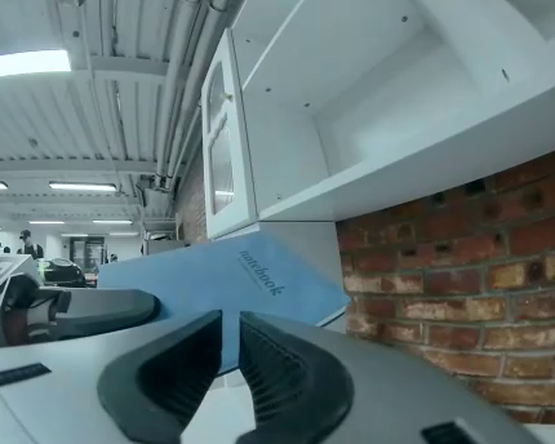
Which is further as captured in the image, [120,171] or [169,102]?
[120,171]

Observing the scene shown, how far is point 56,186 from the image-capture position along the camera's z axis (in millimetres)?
1802

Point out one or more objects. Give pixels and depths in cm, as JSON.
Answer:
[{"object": "notebook cover", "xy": [213, 279], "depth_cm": 17.0}]

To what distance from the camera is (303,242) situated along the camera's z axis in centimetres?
42.2

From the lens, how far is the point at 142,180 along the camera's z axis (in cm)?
284.5

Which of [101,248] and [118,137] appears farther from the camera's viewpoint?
[101,248]

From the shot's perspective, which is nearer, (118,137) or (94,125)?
(94,125)

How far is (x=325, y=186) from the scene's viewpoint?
236 mm

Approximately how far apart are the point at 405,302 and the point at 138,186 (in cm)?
372.3

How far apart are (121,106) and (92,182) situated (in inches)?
66.32

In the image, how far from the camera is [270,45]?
30.6 centimetres

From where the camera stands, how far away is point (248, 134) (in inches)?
15.51

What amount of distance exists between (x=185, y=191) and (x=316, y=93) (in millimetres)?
2636

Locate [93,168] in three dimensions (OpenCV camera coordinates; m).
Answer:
(-2.762, -0.839, 2.099)

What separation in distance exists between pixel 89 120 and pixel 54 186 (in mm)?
1468

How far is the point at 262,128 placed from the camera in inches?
16.61

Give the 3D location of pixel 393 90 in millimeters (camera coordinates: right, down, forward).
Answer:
(260, -274, 357)

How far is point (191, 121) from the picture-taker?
160.4cm
